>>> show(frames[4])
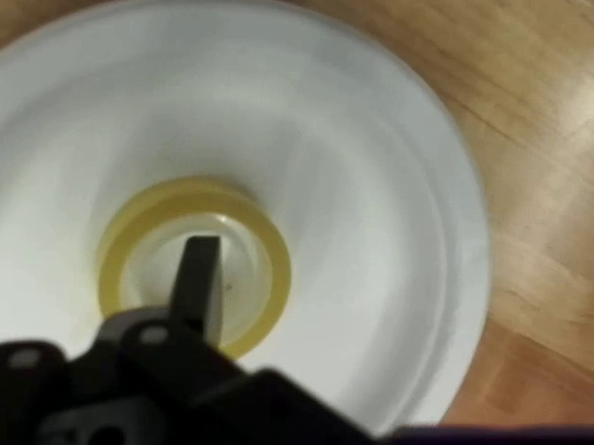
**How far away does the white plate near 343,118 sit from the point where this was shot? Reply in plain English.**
Roughly 0.18 meters.

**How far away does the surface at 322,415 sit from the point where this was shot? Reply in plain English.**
It's 0.09 meters away.

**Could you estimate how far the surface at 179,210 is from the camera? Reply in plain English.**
Its depth is about 0.16 meters.

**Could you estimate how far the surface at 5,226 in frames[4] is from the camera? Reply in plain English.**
I'd say 0.16 meters.

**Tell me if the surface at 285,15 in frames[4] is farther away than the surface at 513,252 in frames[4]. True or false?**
false

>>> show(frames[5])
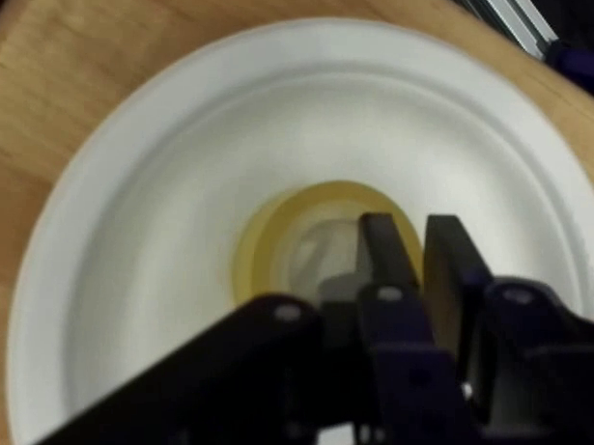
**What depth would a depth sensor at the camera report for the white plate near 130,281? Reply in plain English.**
About 0.16 meters.

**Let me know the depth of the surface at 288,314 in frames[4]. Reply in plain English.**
Roughly 0.19 meters.

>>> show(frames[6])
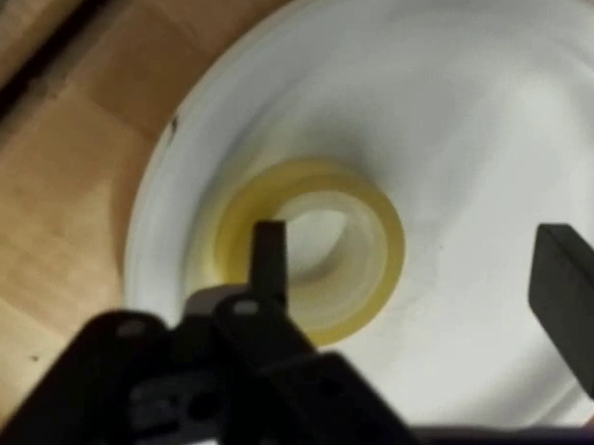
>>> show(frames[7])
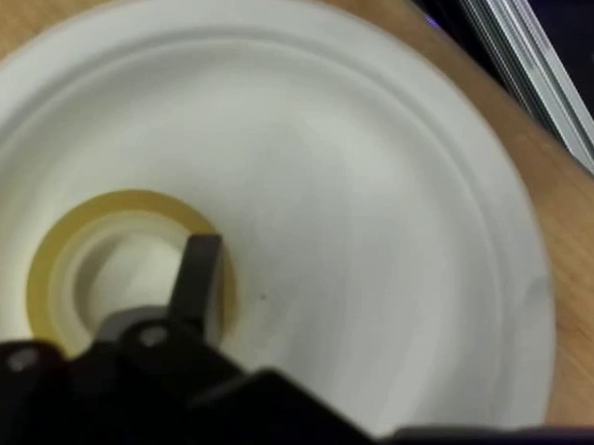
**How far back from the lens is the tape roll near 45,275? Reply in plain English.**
Estimated at 0.16 meters.

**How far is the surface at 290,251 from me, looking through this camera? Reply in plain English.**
Approximately 0.18 meters.

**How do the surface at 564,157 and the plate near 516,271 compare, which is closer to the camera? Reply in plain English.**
Looks like the plate near 516,271.

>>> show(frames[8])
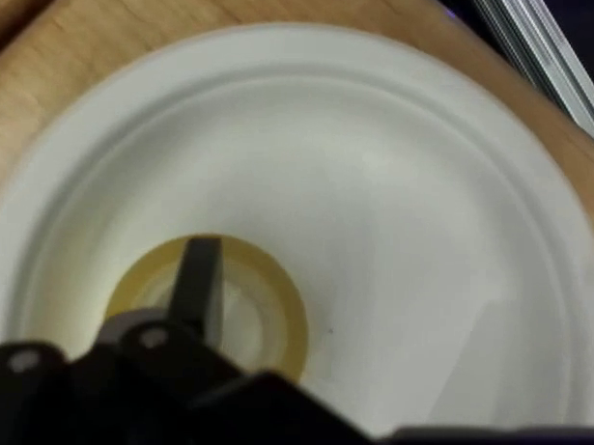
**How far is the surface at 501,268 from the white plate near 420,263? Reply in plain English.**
Roughly 0.02 meters.

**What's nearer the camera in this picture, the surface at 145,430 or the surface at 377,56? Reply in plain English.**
It's the surface at 145,430.

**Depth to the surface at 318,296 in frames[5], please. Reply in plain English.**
The surface at 318,296 in frames[5] sits about 0.18 meters away.

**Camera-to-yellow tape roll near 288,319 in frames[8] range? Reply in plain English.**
About 0.17 meters.

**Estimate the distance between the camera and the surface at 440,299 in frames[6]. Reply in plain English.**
Roughly 0.20 meters from the viewpoint.

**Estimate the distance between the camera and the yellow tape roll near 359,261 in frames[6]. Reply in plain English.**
The depth is 0.18 meters.

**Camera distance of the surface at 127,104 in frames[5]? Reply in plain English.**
The camera is 0.16 meters from the surface at 127,104 in frames[5].

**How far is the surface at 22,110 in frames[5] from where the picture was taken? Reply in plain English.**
That's 0.17 meters.

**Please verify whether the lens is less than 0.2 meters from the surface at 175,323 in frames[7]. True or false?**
true

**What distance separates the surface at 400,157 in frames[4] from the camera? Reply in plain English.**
It's 0.18 meters away.

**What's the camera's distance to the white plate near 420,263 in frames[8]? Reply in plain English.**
Looks like 0.18 meters.

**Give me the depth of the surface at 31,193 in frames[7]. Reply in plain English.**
Somewhere near 0.16 meters.

